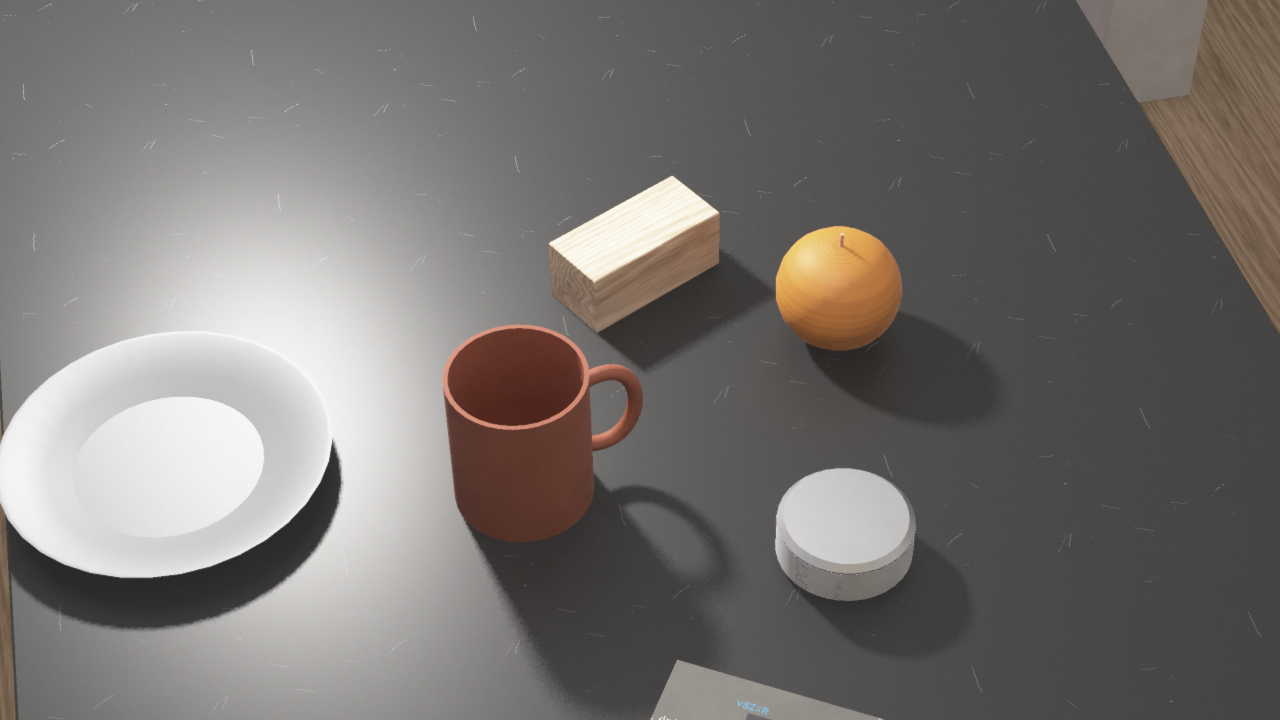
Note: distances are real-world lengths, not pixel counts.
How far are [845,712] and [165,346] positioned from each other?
0.55m

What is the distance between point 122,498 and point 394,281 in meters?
0.26

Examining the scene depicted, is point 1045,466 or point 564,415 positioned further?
point 1045,466

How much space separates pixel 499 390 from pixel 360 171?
0.993 ft

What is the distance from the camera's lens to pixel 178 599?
55.85 inches

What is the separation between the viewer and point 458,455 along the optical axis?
141.8 cm

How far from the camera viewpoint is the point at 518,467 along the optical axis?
55.03 inches

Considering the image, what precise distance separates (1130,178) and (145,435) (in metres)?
0.72

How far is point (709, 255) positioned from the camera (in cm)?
161.1

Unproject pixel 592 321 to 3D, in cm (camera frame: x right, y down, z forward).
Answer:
(-3.2, -2.6, 157.3)

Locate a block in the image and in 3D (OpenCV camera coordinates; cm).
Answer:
[634,253], at (-0.4, -7.2, 156.2)

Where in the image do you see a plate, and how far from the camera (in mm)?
(164, 454), 1499 mm

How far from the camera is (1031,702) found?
135.5cm

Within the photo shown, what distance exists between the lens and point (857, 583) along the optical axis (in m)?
1.39

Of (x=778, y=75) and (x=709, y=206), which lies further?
(x=778, y=75)

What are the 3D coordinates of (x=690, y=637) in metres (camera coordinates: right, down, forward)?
(0.030, 0.167, 1.392)

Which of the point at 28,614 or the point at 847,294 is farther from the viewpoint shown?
the point at 847,294

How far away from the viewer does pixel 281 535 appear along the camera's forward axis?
1.45m

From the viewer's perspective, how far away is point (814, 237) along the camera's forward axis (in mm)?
1533
